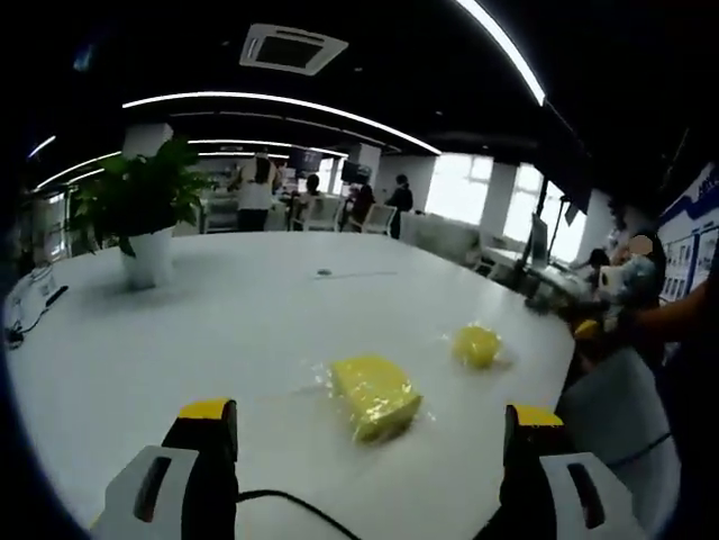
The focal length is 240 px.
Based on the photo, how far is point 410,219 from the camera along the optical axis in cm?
135.5

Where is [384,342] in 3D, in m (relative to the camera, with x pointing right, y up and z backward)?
(0.022, -0.080, -0.386)

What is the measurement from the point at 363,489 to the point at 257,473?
9.4cm

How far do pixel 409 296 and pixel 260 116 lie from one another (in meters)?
5.412

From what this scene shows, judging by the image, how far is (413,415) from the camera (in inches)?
9.38

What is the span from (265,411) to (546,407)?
0.399 metres

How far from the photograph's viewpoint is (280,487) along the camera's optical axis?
5.54 inches

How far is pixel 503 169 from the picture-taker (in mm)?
3961

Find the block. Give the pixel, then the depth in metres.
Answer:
[375,394], 0.223 metres

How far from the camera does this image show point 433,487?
163mm

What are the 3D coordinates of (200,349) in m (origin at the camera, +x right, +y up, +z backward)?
(-0.241, -0.078, -0.266)

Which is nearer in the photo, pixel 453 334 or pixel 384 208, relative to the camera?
pixel 453 334

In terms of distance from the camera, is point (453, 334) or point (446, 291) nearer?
point (453, 334)

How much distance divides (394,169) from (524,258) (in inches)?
229.11

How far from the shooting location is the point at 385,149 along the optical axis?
5742 mm

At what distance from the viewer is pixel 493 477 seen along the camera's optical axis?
0.557ft

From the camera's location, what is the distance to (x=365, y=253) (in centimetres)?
90.5

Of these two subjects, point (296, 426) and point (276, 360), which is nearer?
point (296, 426)
